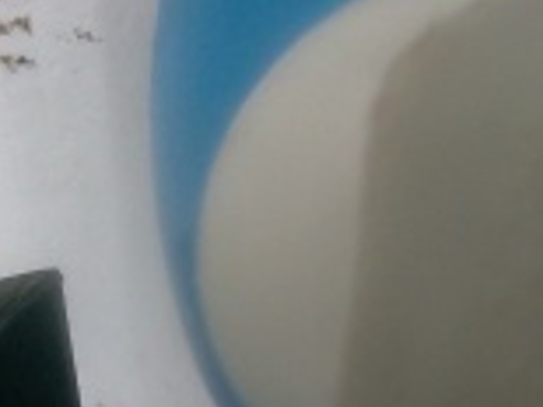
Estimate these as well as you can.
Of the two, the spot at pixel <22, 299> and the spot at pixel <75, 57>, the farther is the spot at pixel <75, 57>.
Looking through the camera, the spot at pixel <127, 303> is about 11.4 in away.
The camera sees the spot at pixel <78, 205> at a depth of 11.1 in.
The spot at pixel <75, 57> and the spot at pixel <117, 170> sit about 1.5 in from each other.
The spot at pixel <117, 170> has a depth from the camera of 10.9 in.
